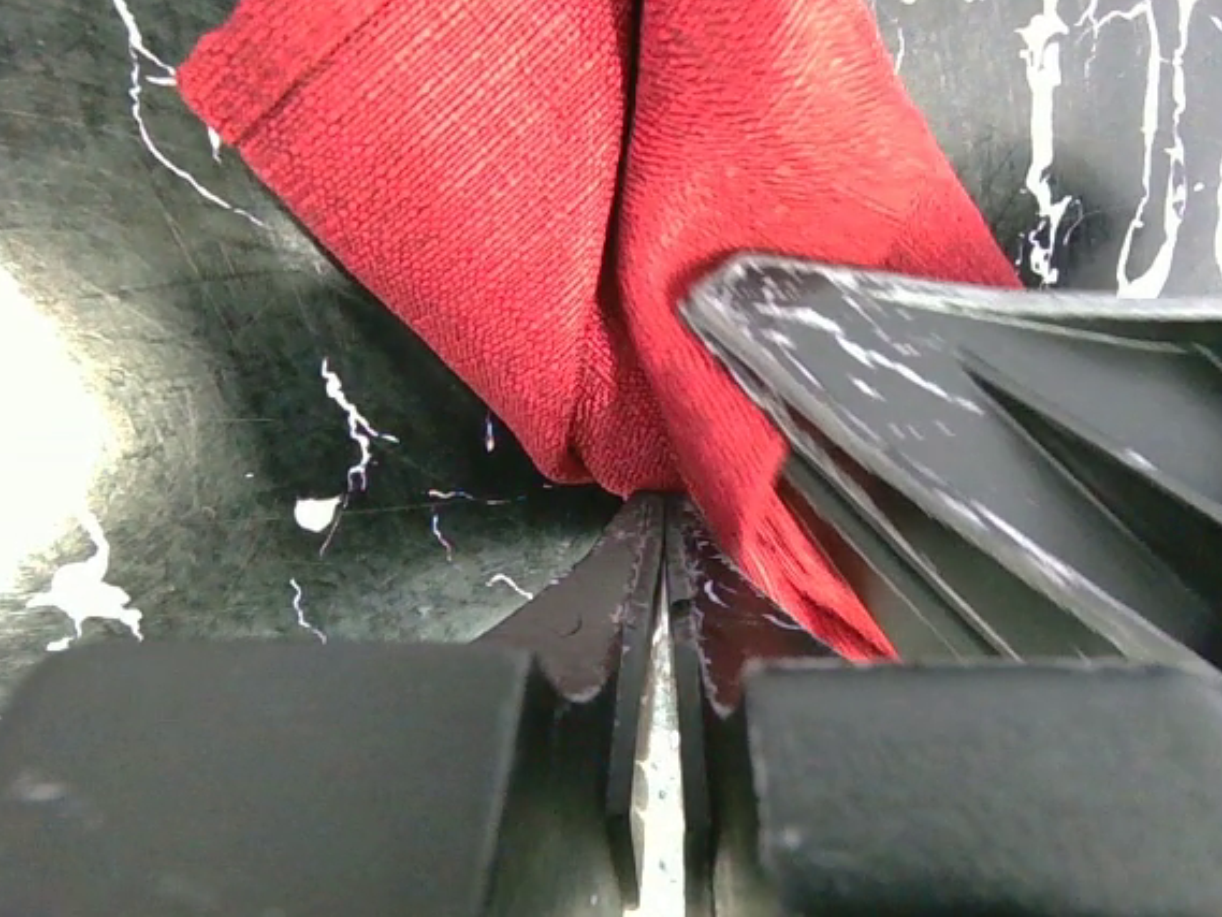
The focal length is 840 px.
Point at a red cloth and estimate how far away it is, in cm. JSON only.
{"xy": [533, 102], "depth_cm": 11.7}
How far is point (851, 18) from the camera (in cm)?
12.7
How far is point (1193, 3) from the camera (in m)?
0.186
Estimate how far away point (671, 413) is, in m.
0.124
